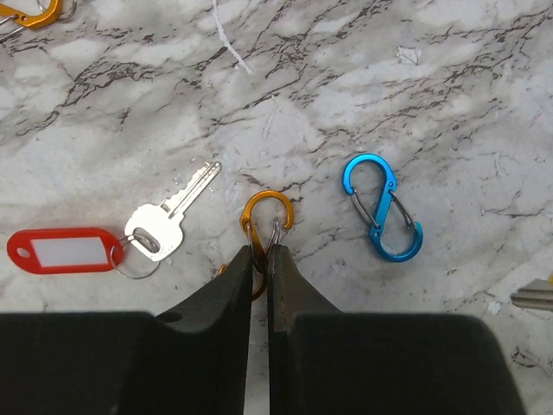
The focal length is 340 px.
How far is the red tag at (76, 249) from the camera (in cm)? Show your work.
True size ≈ 4.9 cm
Edge pixels: (8, 252), (122, 248)
Size in pixels = √((122 - 8)² + (252 - 248)²) = 114 px
Distance = focal length × true size / size in pixels = 340 × 4.9 / 114 = 14.6 cm
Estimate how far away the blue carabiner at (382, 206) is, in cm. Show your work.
True size ≈ 5.1 cm
Edge pixels: (356, 156), (409, 259)
Size in pixels = √((409 - 356)² + (259 - 156)²) = 116 px
Distance = focal length × true size / size in pixels = 340 × 5.1 / 116 = 14.9 cm
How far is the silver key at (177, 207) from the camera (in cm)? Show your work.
True size ≈ 5.3 cm
Edge pixels: (137, 248), (220, 165)
Size in pixels = √((220 - 137)² + (248 - 165)²) = 117 px
Distance = focal length × true size / size in pixels = 340 × 5.3 / 117 = 15.4 cm
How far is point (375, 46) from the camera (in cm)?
15.2
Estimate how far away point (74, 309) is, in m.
0.153
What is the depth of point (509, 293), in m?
0.158
